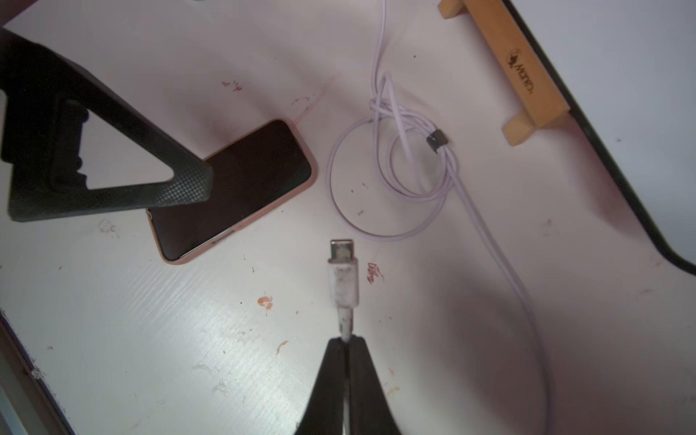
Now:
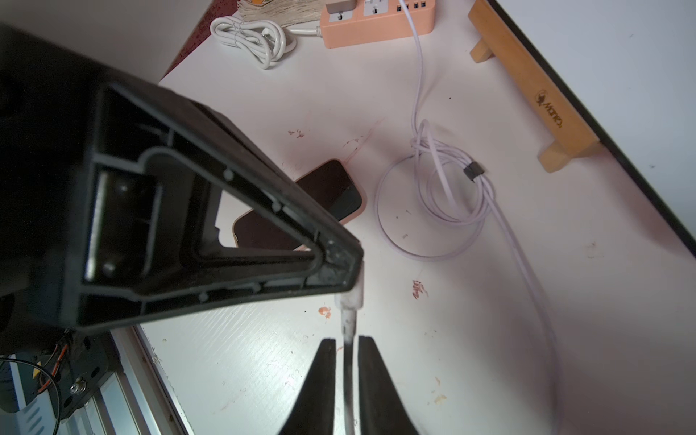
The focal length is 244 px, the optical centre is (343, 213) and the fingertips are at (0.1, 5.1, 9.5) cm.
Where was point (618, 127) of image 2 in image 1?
[590, 95]
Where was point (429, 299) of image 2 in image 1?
[384, 283]
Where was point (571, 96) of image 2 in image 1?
[544, 57]
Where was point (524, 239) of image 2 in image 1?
[486, 216]
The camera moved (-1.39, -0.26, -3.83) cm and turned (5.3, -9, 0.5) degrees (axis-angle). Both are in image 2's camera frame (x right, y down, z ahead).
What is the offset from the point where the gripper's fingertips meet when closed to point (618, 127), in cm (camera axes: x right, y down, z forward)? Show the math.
In image 1: (590, 95)
Lens distortion: small
Corrected for the turn = (590, 95) rotated by (-5.3, 9, -0.5) degrees = (667, 99)
Shift in x = 667 - 618 = 49 px
Pixels from centre = 667 - 343 = 324 px
Depth = (focal length × move right - pixels from centre × move ahead) / shift = (244 × (-1.39) - 324 × (-3.83)) / 49 = (-339.16 - (-1240.92)) / 49 = 901.76 / 49 = 18.4 cm
Right of the camera ≈ 20.9 cm
Down from the camera ≈ -6.0 cm
From the fingertips = (right, down, depth) - fingertips = (20.9, -6.0, 18.4) - (0.1, 5.1, 9.5) = (20.8, -11.1, 8.9) cm
Between the fingers? no
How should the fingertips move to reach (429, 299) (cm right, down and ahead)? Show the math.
In image 1: (384, 283)
Lens distortion: small, but non-square pixels can throw off triangulation
Estimated depth ≈ 22.8 cm
Right of the camera ≈ 8.0 cm
Down from the camera ≈ 7.5 cm
From the fingertips = (right, down, depth) - fingertips = (8.0, 7.5, 22.8) - (0.1, 5.1, 9.5) = (7.9, 2.4, 13.3) cm
Between the fingers? no
